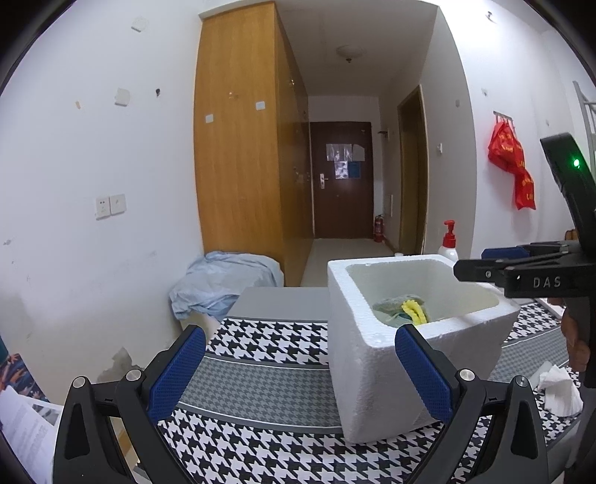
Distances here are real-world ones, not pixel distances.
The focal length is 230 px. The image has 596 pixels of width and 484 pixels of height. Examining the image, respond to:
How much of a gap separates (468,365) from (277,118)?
149.3 cm

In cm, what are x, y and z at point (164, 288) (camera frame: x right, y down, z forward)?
(-75.3, 16.4, 111.0)

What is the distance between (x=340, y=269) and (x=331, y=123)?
3868 millimetres

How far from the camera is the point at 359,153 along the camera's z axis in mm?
3458

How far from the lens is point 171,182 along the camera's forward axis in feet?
3.742

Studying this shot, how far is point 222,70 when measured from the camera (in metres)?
1.107

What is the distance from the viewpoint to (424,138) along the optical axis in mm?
1772

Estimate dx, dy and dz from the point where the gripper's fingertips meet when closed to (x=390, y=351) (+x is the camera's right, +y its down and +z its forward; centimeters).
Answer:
(6.1, 2.7, 0.7)

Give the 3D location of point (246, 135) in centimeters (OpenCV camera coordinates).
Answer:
(-33.4, -77.8, 126.4)

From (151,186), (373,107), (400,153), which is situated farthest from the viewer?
(373,107)

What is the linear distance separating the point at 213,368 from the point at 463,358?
34.2cm

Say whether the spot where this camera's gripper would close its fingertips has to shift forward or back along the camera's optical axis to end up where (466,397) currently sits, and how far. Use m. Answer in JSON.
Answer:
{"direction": "back", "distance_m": 0.079}

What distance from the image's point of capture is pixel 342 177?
11.909 ft

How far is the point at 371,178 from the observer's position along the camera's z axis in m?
3.564

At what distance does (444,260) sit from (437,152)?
1.843 metres

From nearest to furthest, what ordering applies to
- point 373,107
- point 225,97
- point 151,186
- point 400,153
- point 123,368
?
point 123,368 → point 151,186 → point 225,97 → point 400,153 → point 373,107

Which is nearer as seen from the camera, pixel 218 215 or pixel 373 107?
pixel 218 215

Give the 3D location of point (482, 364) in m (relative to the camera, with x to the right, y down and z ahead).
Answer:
(0.187, 0.108, 0.160)

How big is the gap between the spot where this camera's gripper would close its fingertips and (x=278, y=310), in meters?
0.373

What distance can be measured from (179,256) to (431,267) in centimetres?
134.0

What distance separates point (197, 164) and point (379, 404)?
1619mm

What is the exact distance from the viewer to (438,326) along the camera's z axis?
14.6 cm

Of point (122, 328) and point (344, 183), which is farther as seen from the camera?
point (344, 183)

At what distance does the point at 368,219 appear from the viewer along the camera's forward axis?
3.793 m

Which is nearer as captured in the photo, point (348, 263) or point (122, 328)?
point (348, 263)

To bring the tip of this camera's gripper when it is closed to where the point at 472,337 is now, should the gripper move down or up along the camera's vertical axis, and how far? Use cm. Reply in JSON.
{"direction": "down", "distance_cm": 3.0}

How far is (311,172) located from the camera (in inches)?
142.20
